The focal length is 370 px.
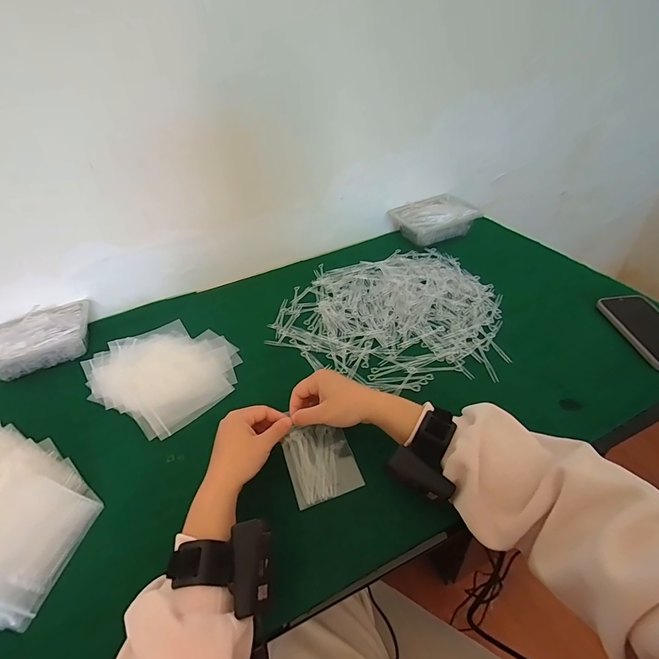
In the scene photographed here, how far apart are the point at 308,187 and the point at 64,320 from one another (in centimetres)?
53.4

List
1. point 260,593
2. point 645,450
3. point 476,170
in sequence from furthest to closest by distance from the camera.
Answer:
1. point 645,450
2. point 476,170
3. point 260,593

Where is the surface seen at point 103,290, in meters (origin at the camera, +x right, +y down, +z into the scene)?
(-0.444, -0.076, 0.721)

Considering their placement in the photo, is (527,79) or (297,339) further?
(527,79)

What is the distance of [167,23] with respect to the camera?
733mm

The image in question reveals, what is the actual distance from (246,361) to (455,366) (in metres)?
0.33

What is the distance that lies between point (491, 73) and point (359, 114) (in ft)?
1.27

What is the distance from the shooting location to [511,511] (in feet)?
1.15

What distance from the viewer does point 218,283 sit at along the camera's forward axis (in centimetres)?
78.2

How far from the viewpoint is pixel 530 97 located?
869mm

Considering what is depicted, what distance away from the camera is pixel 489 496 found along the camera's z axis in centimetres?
35.9

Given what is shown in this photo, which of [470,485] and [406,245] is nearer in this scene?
[470,485]

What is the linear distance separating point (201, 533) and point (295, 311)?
412 mm

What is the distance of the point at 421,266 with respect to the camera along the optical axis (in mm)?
745

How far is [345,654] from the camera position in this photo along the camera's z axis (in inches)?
17.68

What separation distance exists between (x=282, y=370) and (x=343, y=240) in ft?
1.23

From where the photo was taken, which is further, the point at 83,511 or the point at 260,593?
the point at 83,511

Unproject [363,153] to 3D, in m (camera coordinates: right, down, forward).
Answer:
(0.072, -0.375, 0.783)

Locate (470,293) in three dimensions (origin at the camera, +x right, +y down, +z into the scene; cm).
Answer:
(25.6, -6.5, 66.7)

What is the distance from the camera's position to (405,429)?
1.357ft

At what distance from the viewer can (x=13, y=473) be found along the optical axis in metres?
0.42

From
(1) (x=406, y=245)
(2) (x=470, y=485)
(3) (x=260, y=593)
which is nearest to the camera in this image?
(3) (x=260, y=593)

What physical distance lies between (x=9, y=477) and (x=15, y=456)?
31 mm
